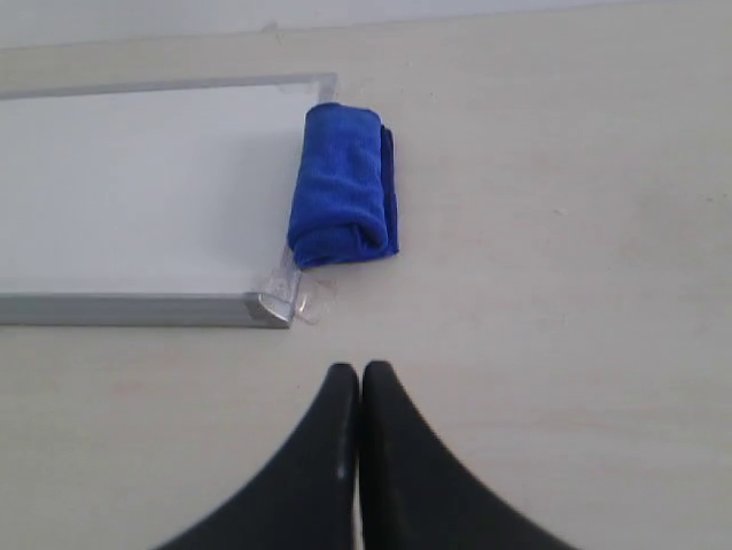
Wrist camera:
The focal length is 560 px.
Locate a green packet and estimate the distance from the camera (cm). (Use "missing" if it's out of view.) missing
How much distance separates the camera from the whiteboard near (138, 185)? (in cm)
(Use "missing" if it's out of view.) 49.8
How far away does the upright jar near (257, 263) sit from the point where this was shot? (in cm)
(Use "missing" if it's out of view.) missing
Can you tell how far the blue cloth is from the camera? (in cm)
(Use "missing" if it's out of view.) 41.4
